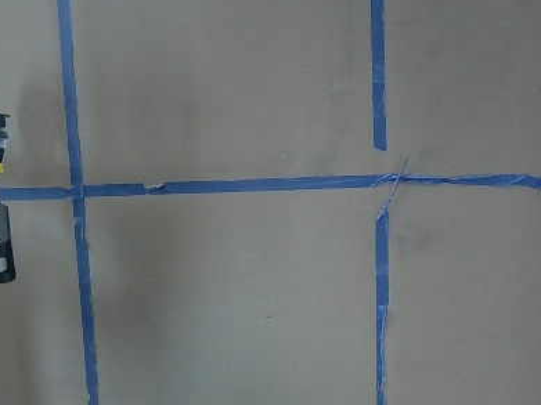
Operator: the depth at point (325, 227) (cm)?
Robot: Estimated at 51.1 cm.
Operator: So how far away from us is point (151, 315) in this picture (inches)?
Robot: Roughly 20.8 in.
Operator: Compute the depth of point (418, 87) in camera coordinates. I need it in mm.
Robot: That's 493 mm.
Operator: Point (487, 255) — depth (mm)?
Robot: About 504 mm.
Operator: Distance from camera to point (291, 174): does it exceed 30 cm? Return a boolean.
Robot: True
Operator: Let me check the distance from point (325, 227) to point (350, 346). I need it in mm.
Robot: Roughly 100 mm in a straight line.
